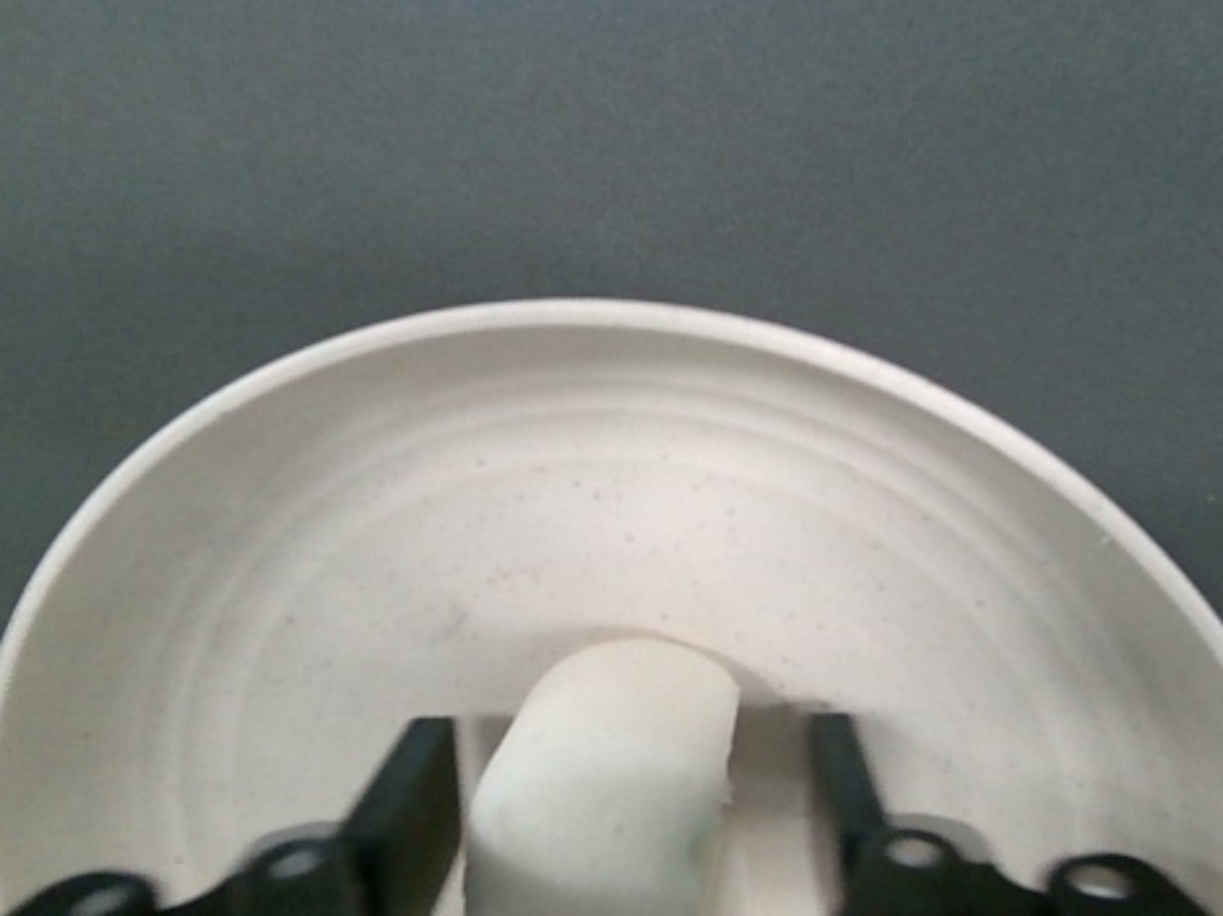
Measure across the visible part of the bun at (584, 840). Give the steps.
Real size: about 3.2 cm
Endpoints: (469, 837), (711, 844)
Size in the image = sqrt((711 - 469)^2 + (844 - 837)^2) = 242 px
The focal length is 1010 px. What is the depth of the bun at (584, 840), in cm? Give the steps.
Depth = focal length * real size / size in the image = 1010 * 3.2 / 242 = 13.4 cm
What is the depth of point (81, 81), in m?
0.153
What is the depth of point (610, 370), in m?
0.142
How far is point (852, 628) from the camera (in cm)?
15.6
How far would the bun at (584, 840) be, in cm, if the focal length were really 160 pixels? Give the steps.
Depth = focal length * real size / size in the image = 160 * 3.2 / 242 = 2.1 cm
